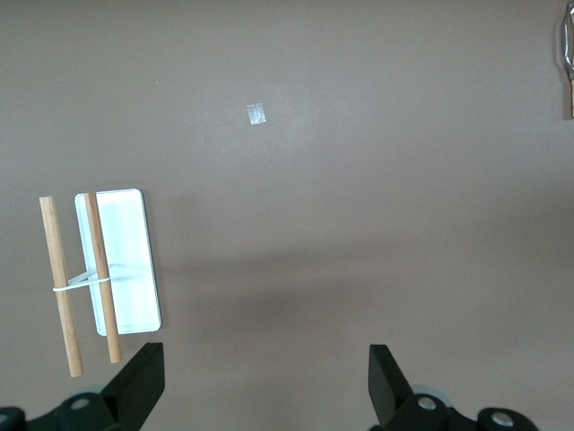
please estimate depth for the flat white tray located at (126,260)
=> about 0.57 meters
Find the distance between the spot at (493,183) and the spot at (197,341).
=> about 0.56 meters
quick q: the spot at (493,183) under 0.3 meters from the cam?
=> no
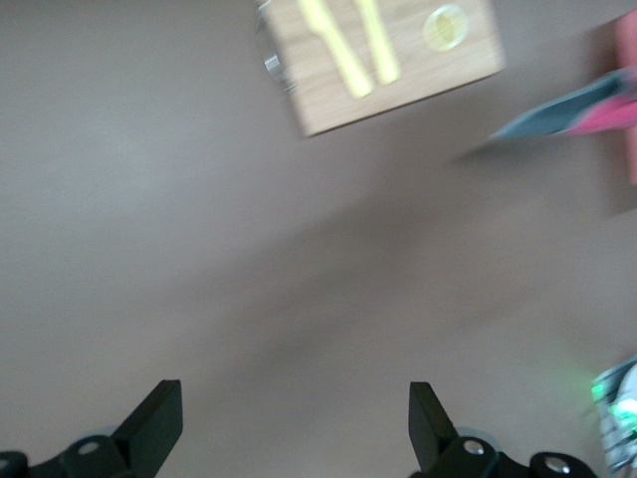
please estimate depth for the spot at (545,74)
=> about 0.65 meters
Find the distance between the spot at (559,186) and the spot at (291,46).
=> about 0.52 meters
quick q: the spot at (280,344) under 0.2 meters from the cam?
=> no
